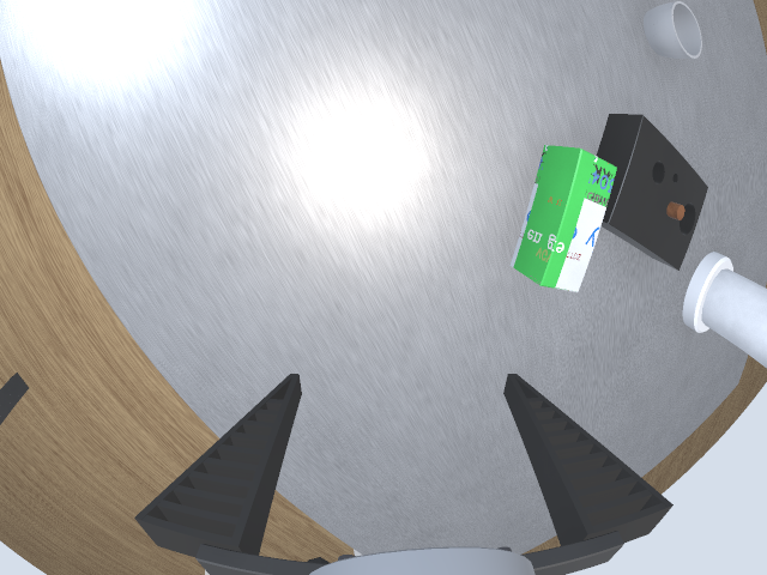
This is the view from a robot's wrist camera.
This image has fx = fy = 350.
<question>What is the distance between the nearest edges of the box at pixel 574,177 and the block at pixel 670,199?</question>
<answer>~0.9 centimetres</answer>
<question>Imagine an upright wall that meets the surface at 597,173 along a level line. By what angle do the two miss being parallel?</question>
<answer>~90°</answer>
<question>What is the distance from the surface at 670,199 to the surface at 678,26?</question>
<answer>~14.9 centimetres</answer>
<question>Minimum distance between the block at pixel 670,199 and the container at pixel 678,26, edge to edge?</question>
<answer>~7.5 centimetres</answer>
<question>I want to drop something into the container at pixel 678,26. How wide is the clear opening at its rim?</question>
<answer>~4.1 centimetres</answer>
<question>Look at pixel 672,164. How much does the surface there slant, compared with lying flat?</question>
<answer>~0°</answer>
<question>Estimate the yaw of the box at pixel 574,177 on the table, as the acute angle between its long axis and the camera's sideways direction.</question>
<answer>~77°</answer>
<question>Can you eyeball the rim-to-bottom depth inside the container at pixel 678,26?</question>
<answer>~2.3 centimetres</answer>
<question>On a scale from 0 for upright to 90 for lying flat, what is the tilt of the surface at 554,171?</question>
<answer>~0°</answer>
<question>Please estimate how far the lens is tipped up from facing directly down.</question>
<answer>~26°</answer>
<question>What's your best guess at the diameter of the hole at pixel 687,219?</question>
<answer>~2.5 centimetres</answer>
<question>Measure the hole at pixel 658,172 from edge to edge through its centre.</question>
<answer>~1.5 centimetres</answer>
